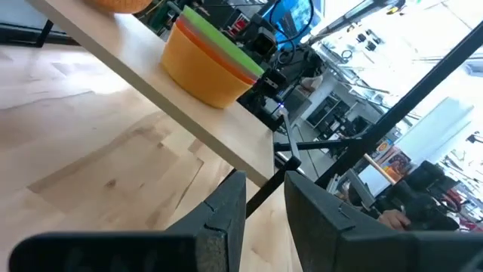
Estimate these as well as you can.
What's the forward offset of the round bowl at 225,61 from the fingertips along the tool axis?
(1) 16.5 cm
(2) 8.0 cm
1
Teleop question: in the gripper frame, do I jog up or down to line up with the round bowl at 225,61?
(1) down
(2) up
2
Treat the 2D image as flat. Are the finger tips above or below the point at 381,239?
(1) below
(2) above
2
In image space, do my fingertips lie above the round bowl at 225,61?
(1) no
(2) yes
1
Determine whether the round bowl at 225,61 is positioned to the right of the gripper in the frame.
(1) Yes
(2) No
2
